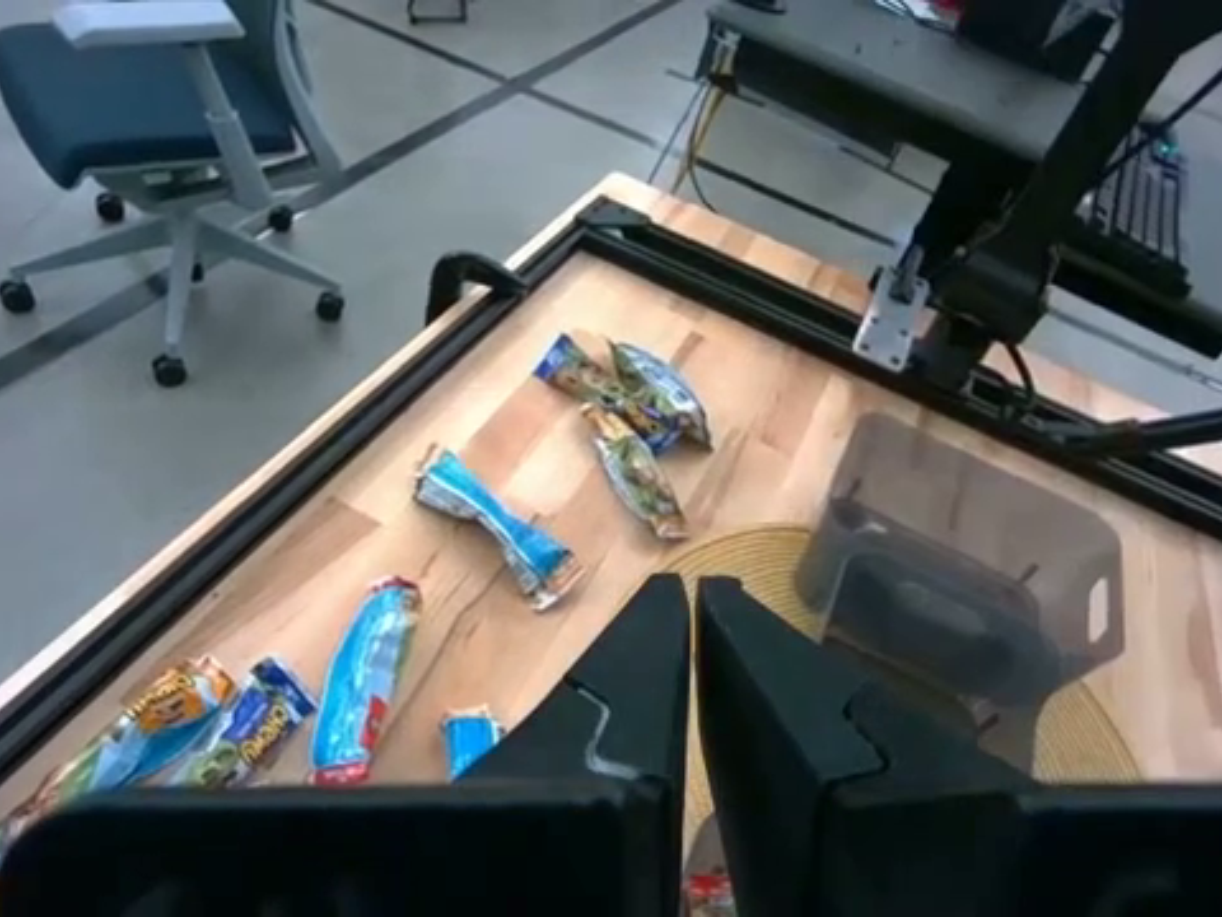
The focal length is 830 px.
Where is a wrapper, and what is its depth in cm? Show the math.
Location: (367, 661)
Edges: (330, 672), (393, 692)
Size in pixels = √((393 - 330)² + (692 - 672)²) = 66 px
Physical size ≈ 3.5 cm
Depth = focal length · physical size / size in pixels = 830 · 3.5 / 66 = 44.0 cm
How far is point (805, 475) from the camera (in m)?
0.66
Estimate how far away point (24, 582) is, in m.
1.32
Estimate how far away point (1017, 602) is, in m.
0.60
